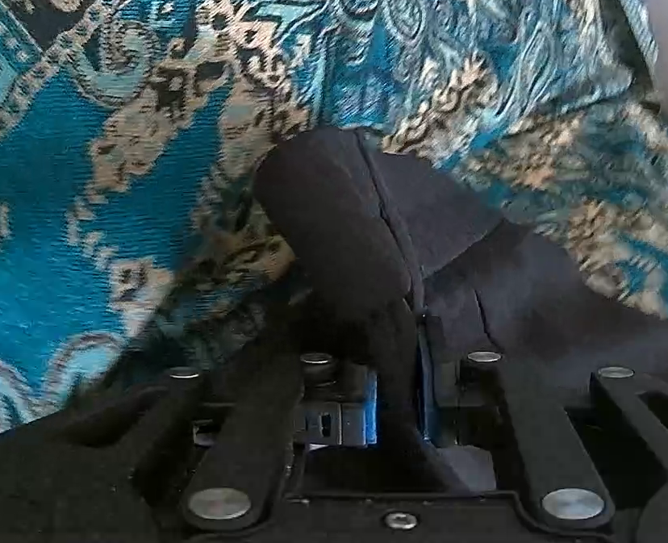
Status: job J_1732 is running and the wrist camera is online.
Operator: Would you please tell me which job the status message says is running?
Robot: The status message says that job J_1732 is running.
Operator: What's the range from the camera to point [64, 162] (meters)?
Robot: 0.157m
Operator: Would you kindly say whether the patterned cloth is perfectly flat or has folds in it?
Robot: The patterned cloth has folds in it, notably towards the upper right.
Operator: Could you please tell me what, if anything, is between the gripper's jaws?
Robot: A dark, soft-looking item with a raised seam is between the gripper's jaws.
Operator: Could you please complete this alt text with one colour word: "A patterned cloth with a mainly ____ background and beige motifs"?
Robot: Blue
